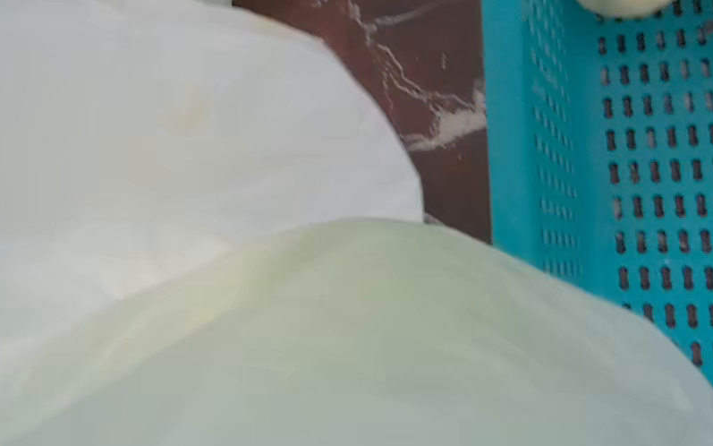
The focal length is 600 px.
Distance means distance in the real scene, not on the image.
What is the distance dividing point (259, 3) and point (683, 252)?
0.863ft

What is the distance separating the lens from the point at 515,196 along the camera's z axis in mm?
201

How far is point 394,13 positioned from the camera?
33.0 centimetres

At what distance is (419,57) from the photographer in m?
0.324

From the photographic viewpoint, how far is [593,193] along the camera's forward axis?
29.0cm

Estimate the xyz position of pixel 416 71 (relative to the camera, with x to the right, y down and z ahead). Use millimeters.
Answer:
(33, -79, 324)

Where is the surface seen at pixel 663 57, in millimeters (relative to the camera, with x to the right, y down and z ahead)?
(150, -76, 283)

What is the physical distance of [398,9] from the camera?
0.330 meters

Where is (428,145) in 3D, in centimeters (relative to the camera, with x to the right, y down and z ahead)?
(3.9, -4.0, 31.9)

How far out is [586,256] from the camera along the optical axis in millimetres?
288

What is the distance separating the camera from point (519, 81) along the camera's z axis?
20.4 centimetres

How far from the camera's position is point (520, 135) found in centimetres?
20.2

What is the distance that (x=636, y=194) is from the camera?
11.20 inches
